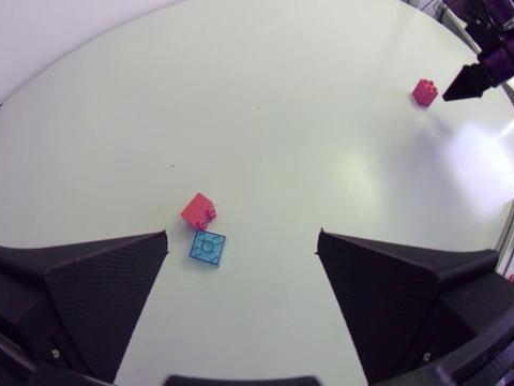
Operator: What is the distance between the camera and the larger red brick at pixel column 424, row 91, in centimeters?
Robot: 32.3 cm
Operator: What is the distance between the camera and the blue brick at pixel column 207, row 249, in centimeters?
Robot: 23.9 cm
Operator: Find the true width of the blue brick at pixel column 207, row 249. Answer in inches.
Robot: 1.3 in
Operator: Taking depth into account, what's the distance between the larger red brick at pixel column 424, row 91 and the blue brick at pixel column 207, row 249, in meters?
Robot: 0.433 m
